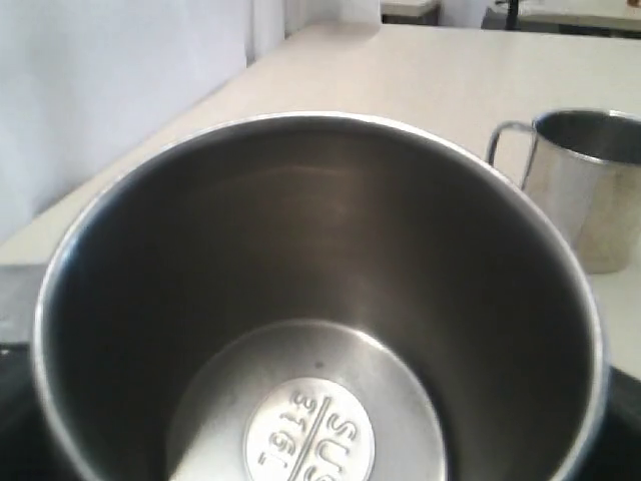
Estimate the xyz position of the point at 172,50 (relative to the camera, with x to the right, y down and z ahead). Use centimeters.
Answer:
(-15.7, -18.0, 53.3)

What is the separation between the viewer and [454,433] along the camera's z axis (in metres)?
0.06

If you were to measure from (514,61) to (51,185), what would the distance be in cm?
60.2

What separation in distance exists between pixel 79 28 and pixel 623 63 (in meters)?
0.67

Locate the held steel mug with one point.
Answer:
(322, 231)

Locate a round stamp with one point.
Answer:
[310, 441]

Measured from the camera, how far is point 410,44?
77.9cm

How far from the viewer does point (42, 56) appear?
14.54 inches

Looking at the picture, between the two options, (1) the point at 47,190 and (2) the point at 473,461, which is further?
(1) the point at 47,190

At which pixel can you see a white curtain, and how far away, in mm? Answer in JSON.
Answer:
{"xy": [109, 90], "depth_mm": 448}

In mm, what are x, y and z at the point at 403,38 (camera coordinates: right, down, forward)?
(137, -292, 808)

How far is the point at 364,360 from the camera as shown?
0.08 m

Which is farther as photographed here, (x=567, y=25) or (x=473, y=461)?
(x=567, y=25)

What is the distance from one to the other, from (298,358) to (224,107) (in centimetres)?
52.4

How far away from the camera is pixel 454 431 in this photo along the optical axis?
0.06 m

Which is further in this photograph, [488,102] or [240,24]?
[240,24]

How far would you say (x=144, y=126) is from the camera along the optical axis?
19.80 inches

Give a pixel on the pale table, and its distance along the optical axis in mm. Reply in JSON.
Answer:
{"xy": [422, 71], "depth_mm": 667}

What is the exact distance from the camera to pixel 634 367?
25.0cm

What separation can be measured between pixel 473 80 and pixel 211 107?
12.98 inches

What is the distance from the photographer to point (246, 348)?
10.6 centimetres
